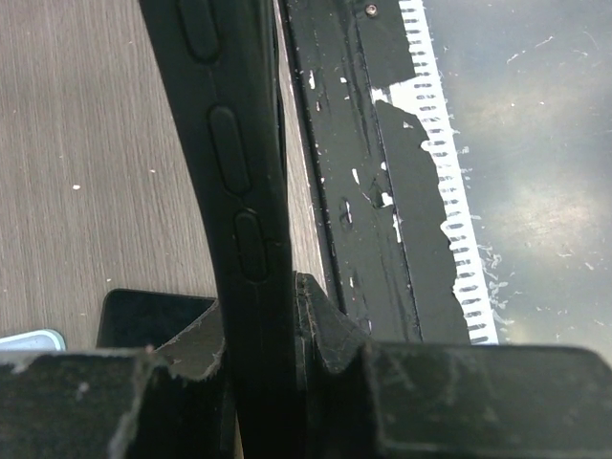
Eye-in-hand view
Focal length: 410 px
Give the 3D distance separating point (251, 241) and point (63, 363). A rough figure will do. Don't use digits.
thirty-five millimetres
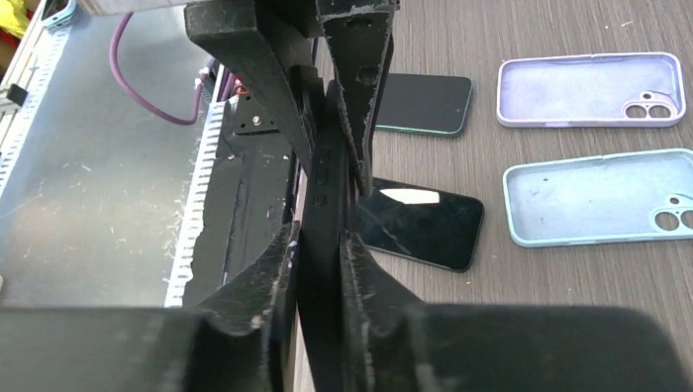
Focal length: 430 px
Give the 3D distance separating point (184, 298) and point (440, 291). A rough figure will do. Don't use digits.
two hundred sixty-two millimetres
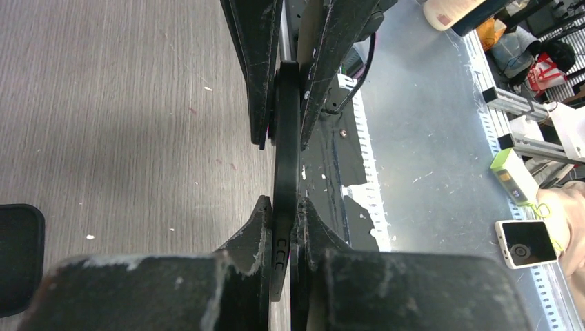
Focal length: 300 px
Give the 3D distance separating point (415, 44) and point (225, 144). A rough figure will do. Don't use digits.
four hundred seventy-five millimetres
